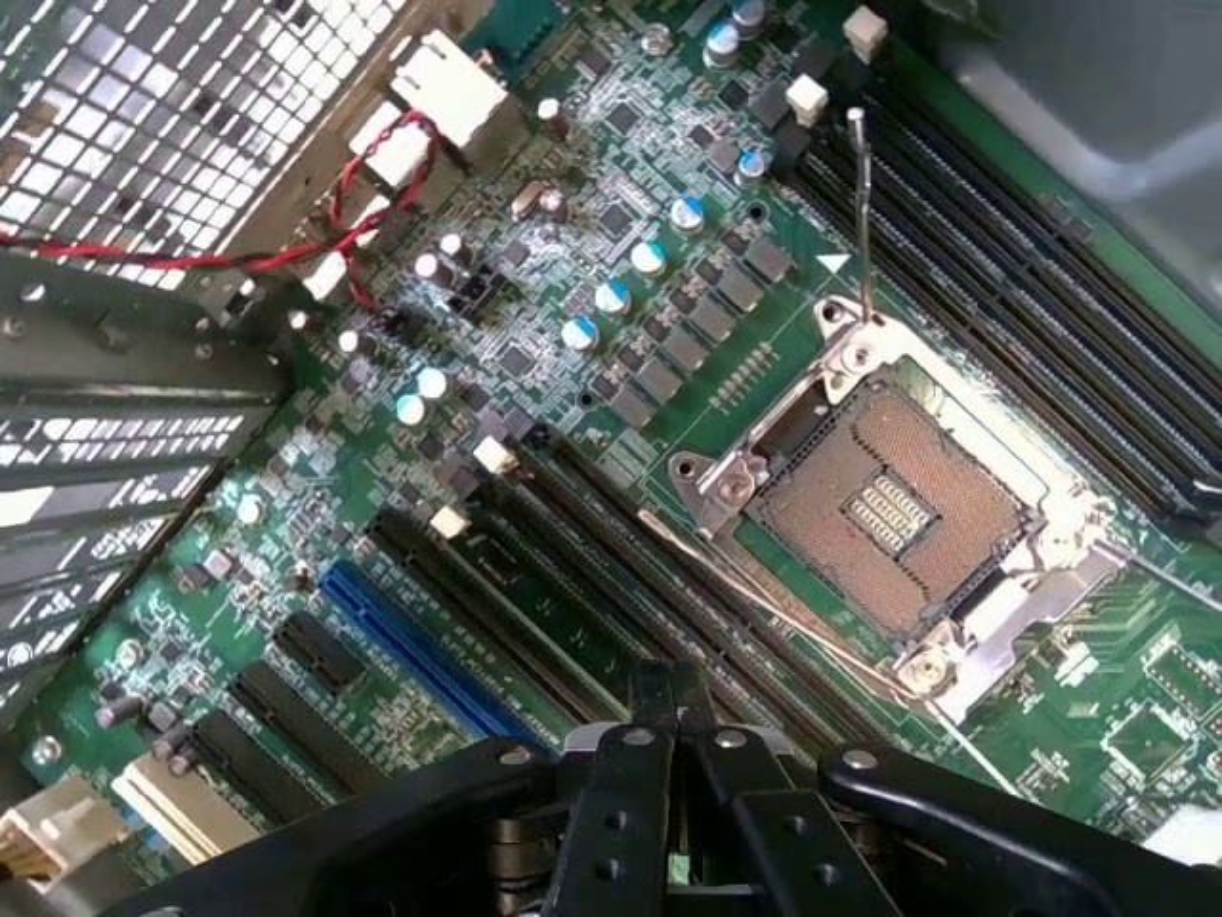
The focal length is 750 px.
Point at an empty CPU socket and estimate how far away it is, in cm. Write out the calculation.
Position in the image: (898, 501)
Opposite edges: (811, 437), (971, 588)
Span in pixels = √((971 − 811)² + (588 − 437)²) = 220 px
Real span ≈ 5.8 cm
Distance = focal length × real span ÷ span in pixels = 750 × 5.8 ÷ 220 = 19.8 cm
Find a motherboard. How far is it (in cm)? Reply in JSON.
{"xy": [631, 287], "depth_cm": 20.0}
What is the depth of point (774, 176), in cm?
19.5
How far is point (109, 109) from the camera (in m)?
0.125
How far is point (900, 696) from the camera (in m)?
0.199
